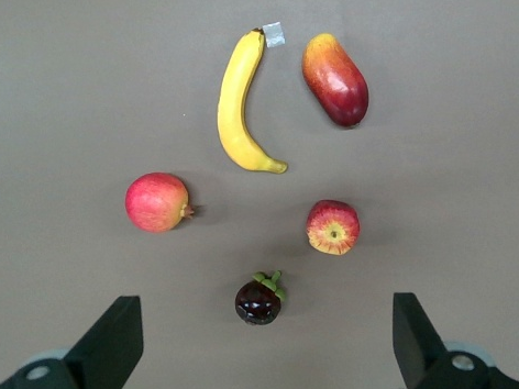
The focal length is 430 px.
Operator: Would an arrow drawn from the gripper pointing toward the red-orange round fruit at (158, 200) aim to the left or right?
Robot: left
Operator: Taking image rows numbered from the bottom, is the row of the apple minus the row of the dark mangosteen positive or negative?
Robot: positive
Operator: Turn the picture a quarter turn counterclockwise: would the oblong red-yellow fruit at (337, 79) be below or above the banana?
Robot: above
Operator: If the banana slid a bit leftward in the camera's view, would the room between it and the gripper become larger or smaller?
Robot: larger
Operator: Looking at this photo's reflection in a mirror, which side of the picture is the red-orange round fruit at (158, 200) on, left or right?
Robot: right
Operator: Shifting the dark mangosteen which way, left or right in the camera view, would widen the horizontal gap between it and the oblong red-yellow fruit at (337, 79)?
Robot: left
